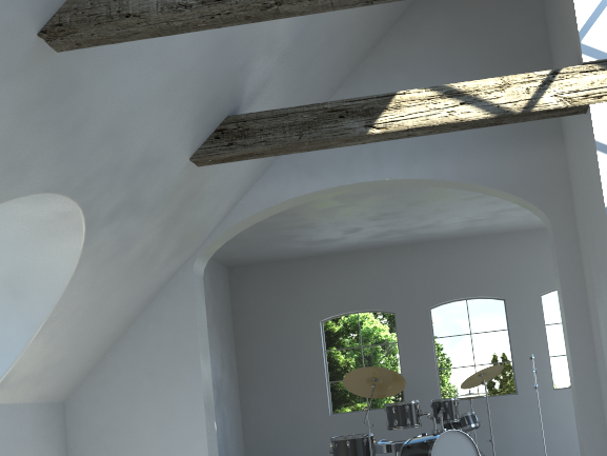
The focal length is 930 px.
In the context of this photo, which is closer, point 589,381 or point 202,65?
point 202,65

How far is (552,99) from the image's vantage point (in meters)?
5.28

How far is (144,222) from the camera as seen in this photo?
18.8 feet

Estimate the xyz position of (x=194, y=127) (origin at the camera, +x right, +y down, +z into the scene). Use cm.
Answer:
(-61, -56, 536)

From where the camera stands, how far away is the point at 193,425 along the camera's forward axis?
661 centimetres

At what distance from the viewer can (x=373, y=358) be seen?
11.7 meters

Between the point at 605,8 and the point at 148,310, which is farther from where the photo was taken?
the point at 148,310

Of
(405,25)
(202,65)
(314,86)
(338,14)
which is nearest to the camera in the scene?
(202,65)

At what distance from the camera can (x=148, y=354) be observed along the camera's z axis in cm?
675

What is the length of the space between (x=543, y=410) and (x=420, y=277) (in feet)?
7.28

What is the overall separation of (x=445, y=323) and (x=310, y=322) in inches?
67.0

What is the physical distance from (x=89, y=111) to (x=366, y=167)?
8.97 ft

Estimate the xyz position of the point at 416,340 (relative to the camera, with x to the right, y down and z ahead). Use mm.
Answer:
(1404, 1405, 11533)

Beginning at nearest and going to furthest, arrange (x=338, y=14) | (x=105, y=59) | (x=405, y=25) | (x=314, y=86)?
(x=105, y=59), (x=338, y=14), (x=314, y=86), (x=405, y=25)

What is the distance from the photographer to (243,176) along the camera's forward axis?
6.53 m

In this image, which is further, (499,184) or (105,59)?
(499,184)

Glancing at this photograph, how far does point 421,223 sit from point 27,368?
18.1 ft

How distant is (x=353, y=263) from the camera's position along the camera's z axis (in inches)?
466

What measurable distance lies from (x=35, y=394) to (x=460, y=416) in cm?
477

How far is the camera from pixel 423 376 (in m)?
11.4

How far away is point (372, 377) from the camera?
9.07m

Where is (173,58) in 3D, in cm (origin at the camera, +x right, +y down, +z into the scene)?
(-63, -82, 464)

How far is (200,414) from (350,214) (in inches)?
135
